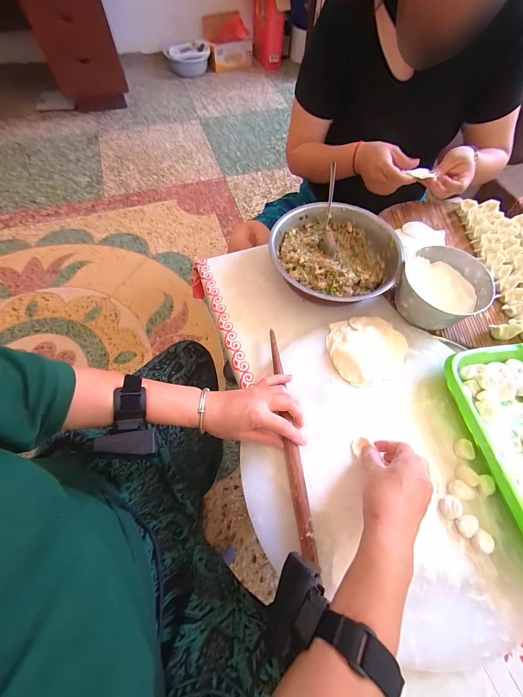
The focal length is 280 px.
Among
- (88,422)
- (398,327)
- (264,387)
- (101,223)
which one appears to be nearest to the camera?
(88,422)

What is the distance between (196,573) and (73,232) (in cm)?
162.8

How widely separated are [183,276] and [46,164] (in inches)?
47.44

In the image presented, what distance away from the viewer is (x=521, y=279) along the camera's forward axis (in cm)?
54.5

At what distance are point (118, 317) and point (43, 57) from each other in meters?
1.967

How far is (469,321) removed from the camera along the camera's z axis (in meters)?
0.523

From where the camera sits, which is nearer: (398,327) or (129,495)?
(129,495)

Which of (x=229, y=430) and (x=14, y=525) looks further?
(x=229, y=430)

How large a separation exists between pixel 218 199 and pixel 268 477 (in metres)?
1.634

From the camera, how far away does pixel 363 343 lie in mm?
464

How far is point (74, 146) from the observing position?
1745 mm

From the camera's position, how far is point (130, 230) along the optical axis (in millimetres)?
1483

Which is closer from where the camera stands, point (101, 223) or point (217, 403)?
point (217, 403)

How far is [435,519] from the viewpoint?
0.370m

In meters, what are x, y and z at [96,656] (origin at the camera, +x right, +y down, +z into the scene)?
(-0.114, 0.212, 0.193)

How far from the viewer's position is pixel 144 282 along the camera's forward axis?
1.309 meters

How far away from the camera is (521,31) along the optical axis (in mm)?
525

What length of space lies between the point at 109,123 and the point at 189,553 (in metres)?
2.566

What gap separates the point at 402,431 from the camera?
42.3cm

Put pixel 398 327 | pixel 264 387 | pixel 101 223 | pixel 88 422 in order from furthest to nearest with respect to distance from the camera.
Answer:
pixel 101 223, pixel 398 327, pixel 264 387, pixel 88 422

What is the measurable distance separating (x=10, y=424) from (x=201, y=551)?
0.316 meters

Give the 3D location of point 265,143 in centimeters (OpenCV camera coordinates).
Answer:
(3.1, -139.4, 190.9)

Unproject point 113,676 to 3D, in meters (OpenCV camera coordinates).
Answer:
(-0.101, 0.223, 0.190)
